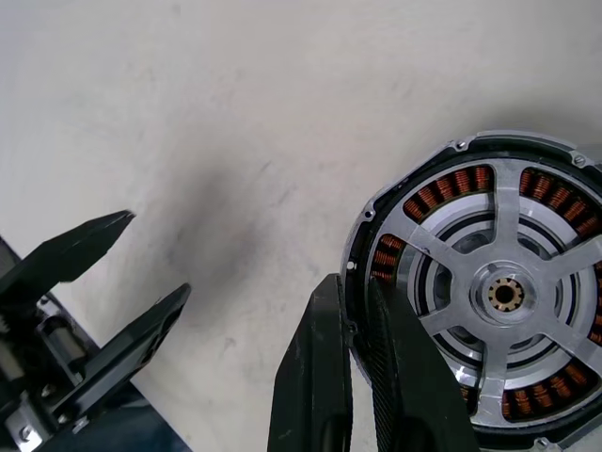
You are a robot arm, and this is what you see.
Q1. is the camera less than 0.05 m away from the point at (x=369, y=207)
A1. No

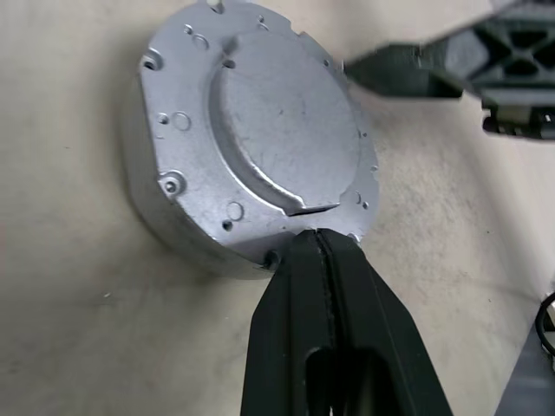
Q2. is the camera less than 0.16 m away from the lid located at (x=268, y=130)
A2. Yes

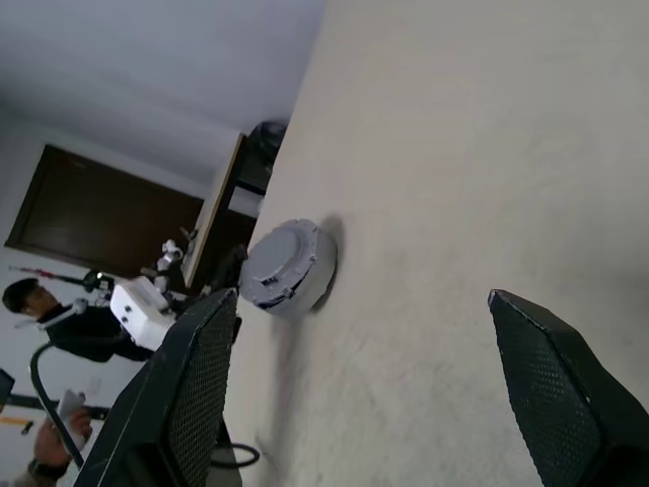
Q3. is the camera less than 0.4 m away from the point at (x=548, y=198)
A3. Yes

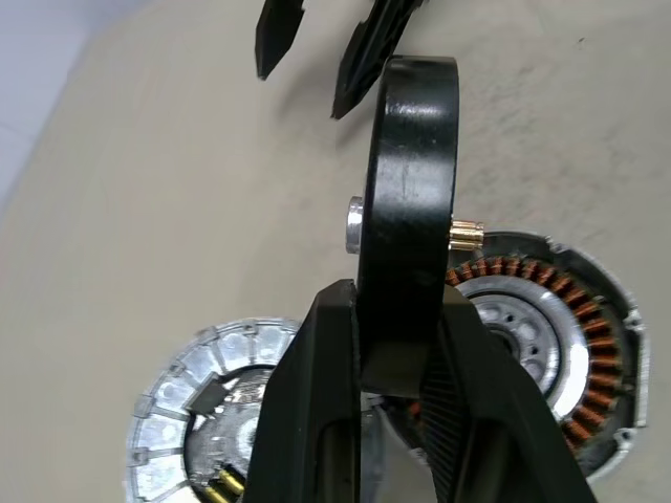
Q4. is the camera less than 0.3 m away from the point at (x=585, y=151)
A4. Yes

